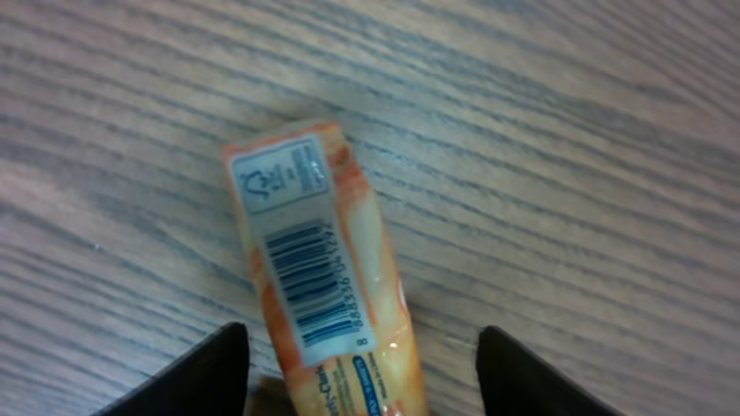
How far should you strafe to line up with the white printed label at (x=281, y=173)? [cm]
left 1.5 centimetres
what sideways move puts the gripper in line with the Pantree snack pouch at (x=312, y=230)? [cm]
left 1.0 centimetres
